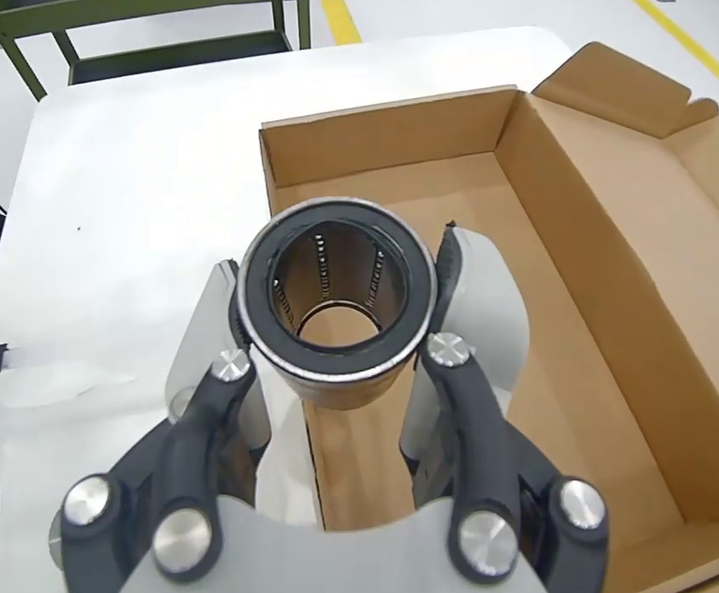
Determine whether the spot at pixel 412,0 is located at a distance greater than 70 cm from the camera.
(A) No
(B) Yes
(B)
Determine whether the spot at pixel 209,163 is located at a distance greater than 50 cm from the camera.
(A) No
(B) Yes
(A)
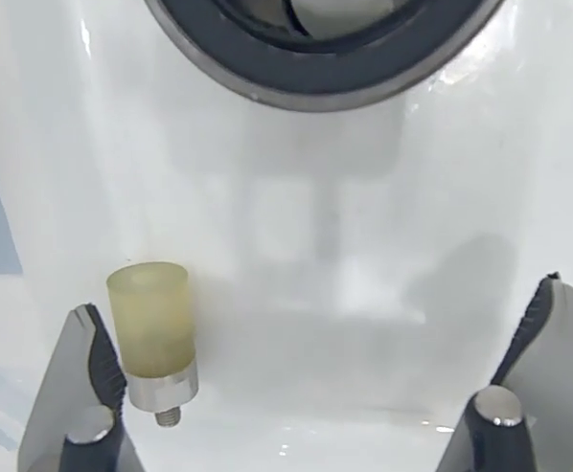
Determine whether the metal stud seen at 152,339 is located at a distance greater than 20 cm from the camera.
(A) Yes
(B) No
(B)
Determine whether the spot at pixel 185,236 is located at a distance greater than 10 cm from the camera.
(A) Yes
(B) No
(A)
